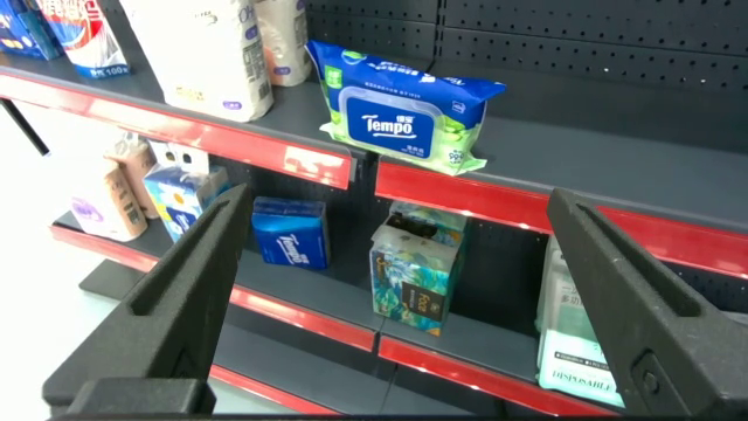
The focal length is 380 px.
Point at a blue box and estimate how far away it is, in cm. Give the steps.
Location: (289, 230)
Edge pixels: (287, 264), (293, 200)
Size in the image = sqrt((293 - 287)**2 + (264 - 200)**2) = 64 px
Real size ~ 12.3 cm
Depth = focal length * real size / size in the image = 380 * 12.3 / 64 = 73.0 cm
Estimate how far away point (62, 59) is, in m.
0.596
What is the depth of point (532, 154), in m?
0.415
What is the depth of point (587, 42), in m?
0.516
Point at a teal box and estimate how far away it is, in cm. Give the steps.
Location: (415, 269)
Edge pixels: (371, 260), (453, 286)
Size in the image = sqrt((453 - 371)**2 + (286 - 260)**2) = 86 px
Real size ~ 12.9 cm
Depth = focal length * real size / size in the image = 380 * 12.9 / 86 = 57.0 cm
